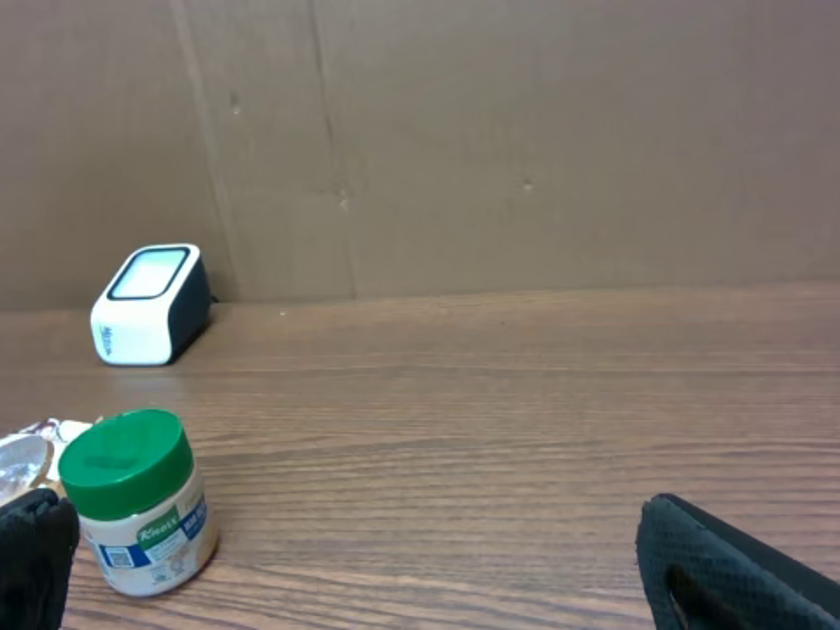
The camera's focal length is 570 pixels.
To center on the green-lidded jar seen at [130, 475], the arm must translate left.
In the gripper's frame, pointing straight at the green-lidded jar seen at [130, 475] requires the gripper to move down.
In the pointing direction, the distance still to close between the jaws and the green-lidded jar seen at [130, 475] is 15 cm.
